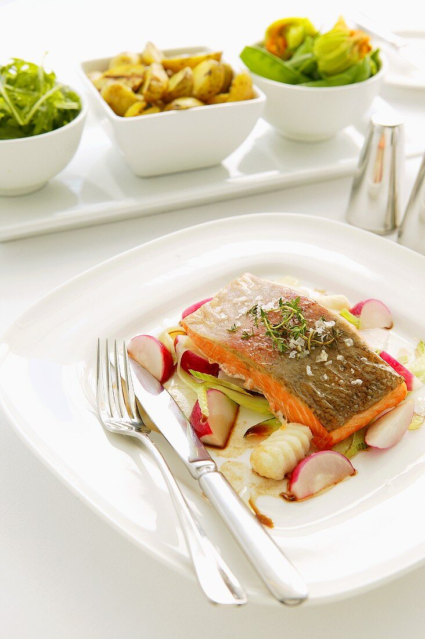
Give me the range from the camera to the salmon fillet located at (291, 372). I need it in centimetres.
59.8 centimetres
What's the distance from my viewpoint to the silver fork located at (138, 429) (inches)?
23.0 inches
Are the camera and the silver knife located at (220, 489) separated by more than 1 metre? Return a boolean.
false
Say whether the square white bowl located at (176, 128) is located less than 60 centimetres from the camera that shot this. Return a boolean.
false
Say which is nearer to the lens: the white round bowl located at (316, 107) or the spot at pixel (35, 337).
the spot at pixel (35, 337)
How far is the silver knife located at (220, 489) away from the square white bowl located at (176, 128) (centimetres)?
35.3 centimetres
